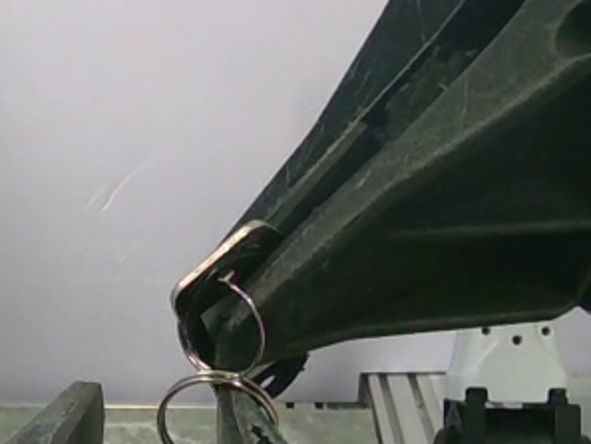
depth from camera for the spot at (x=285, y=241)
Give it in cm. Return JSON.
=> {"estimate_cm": 14.2}
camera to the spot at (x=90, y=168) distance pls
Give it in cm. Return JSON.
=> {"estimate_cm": 73.6}
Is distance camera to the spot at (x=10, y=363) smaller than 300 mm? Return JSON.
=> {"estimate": false}
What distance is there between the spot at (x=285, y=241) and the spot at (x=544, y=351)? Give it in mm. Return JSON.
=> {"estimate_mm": 372}
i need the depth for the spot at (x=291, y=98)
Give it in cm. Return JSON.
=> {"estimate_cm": 72.7}
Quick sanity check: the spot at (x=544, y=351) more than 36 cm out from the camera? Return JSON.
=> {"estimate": true}
